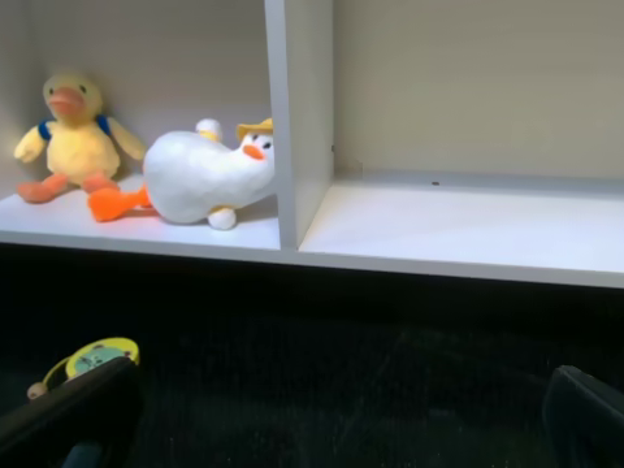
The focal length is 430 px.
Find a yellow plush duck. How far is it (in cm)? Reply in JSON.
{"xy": [78, 135], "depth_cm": 41.7}
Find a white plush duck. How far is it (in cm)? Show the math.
Position in the image: (206, 177)
Edge pixels: (181, 131), (181, 222)
Apparent span = 222 - 131 = 91 px
Physical span ≈ 7.4 cm
Distance from the camera = focal length · physical span / apparent span = 430 · 7.4 / 91 = 35.0 cm
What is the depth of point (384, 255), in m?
0.318
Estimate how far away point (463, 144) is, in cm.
46.4
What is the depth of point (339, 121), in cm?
46.7
